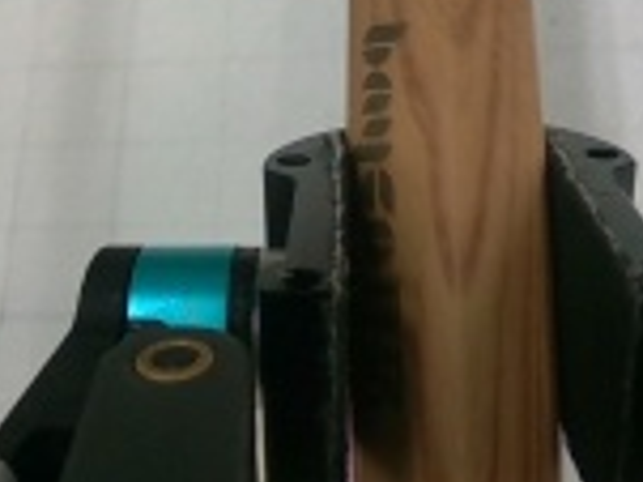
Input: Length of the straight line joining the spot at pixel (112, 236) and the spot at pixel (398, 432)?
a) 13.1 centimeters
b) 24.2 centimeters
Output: a
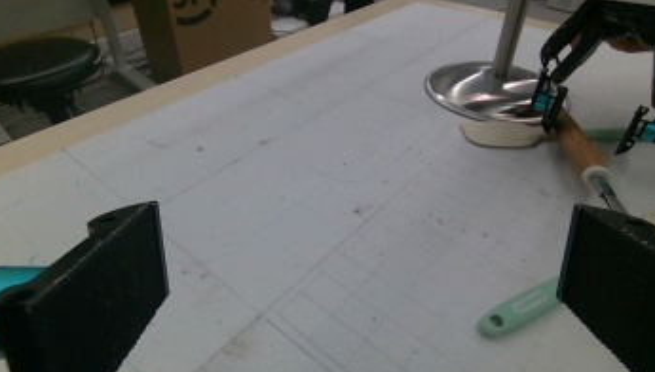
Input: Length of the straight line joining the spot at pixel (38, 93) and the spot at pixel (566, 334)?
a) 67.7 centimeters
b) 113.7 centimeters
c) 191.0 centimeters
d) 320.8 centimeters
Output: b
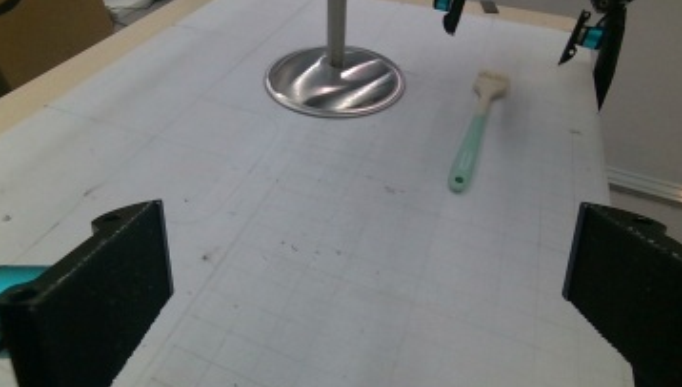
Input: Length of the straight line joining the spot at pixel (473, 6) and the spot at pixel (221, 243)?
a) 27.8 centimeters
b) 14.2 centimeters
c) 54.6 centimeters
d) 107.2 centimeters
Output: c
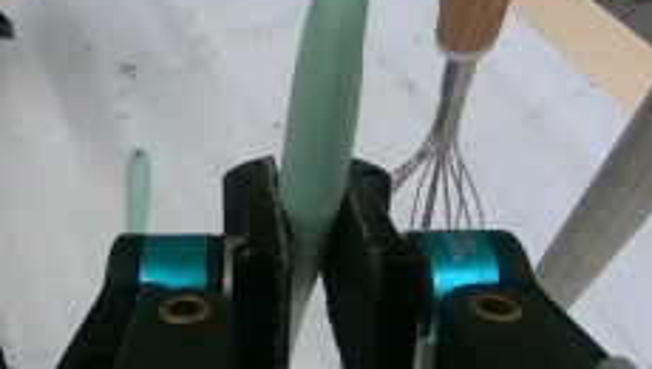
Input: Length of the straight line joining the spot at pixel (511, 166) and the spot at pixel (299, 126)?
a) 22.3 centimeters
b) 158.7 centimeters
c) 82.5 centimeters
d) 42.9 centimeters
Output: d
